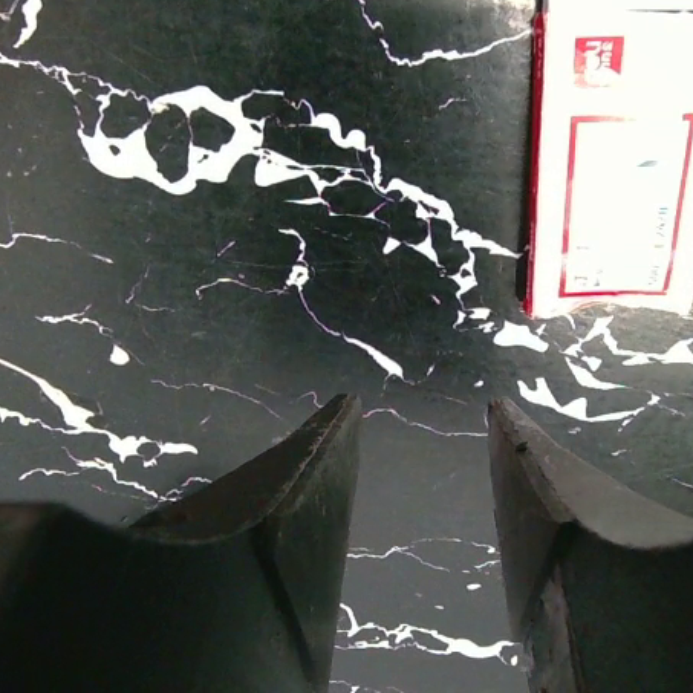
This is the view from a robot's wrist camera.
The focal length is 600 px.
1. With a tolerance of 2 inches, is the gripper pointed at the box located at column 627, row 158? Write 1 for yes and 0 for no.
0
